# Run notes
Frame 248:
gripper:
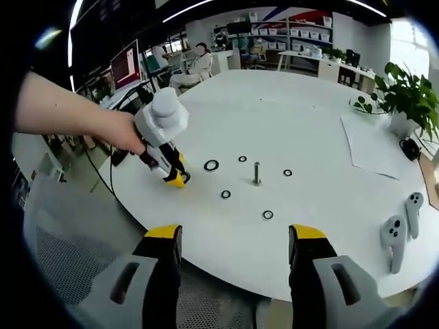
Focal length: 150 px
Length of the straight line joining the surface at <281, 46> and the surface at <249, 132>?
5.71 m.
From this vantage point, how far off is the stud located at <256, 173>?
0.26 m.
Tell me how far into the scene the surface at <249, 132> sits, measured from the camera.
0.41 m.
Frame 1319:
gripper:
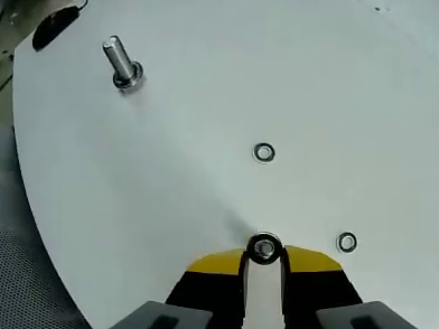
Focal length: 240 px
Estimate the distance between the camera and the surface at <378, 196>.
0.19 m.
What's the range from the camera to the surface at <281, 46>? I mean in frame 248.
3.77 m.
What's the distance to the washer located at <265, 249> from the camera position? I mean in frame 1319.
0.13 m.
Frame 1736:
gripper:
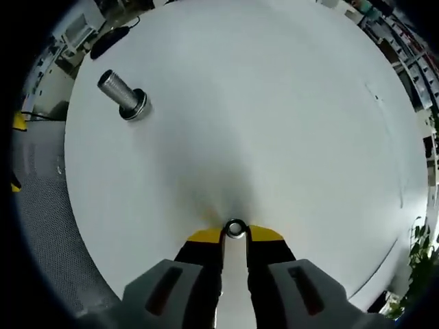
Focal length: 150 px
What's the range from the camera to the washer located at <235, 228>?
0.12 m.
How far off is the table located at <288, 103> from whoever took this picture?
0.14 m.
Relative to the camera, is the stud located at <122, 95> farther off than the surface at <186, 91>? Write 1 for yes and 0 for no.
0
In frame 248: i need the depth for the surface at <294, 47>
3.55 m.
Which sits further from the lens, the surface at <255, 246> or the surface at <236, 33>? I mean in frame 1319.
The surface at <236, 33>.
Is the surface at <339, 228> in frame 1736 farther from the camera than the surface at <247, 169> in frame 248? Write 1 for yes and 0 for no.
0
